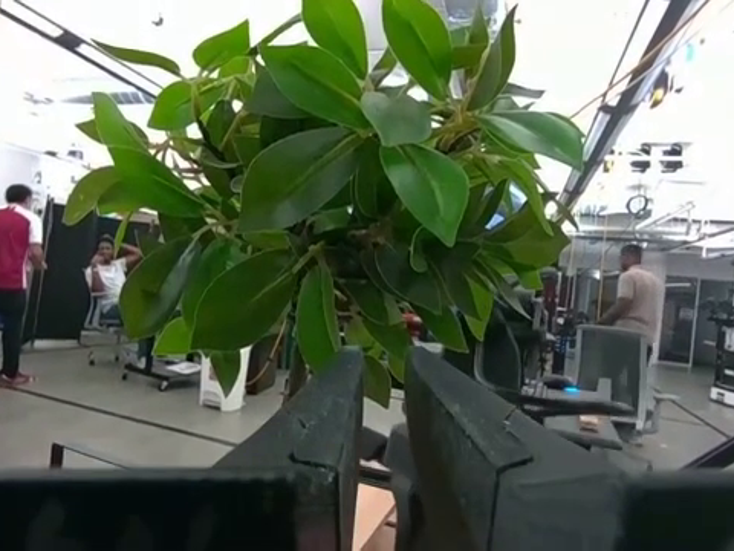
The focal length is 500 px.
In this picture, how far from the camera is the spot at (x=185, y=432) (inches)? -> 145.6 in, roughly.
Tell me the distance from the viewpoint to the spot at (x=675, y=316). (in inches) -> I'd estimate 190.9 in.
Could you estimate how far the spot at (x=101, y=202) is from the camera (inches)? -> It's roughly 8.1 in from the lens.
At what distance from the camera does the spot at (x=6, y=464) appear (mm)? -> Approximately 2808 mm.
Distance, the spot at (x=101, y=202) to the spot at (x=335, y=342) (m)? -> Estimated: 0.119 m.
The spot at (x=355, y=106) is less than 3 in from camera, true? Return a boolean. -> false
